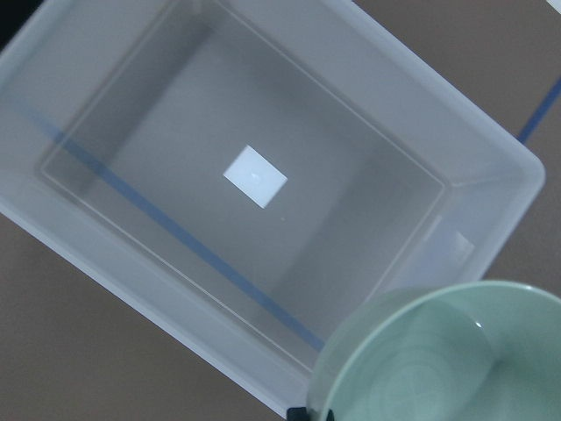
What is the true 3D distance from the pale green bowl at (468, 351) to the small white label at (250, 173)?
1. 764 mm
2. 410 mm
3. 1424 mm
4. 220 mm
4
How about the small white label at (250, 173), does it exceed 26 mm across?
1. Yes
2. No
1
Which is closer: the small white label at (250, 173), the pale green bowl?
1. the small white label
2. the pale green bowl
2
